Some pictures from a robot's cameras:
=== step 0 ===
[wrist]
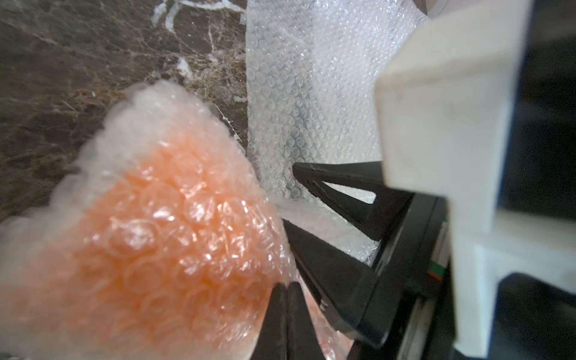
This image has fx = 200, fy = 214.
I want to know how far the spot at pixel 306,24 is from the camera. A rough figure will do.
about 0.22 meters
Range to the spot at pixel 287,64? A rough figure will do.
about 0.20 meters
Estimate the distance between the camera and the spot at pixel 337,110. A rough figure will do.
about 0.24 meters
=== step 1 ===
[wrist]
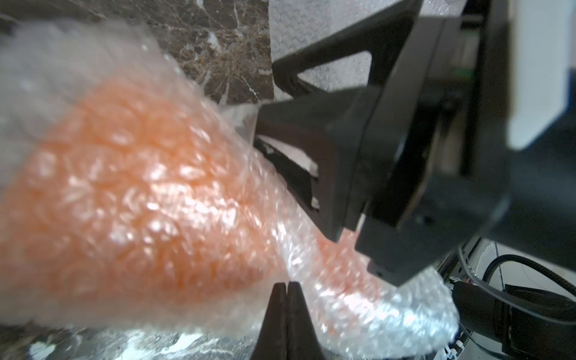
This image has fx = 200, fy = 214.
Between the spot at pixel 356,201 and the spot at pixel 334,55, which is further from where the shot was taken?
the spot at pixel 334,55
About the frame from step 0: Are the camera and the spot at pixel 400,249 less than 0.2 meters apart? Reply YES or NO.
YES
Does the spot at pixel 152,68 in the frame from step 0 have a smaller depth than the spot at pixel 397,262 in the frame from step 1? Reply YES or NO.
NO
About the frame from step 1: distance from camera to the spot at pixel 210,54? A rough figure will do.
about 0.16 meters
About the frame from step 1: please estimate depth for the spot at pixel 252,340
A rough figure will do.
about 0.16 meters
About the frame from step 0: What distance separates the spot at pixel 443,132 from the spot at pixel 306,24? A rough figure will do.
about 0.23 meters
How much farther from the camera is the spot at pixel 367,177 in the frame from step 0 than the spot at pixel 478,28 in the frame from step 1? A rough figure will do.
0.05 meters
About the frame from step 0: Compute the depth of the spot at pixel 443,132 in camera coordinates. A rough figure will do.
about 0.03 meters
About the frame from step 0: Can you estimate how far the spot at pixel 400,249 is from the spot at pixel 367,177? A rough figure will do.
about 0.04 meters
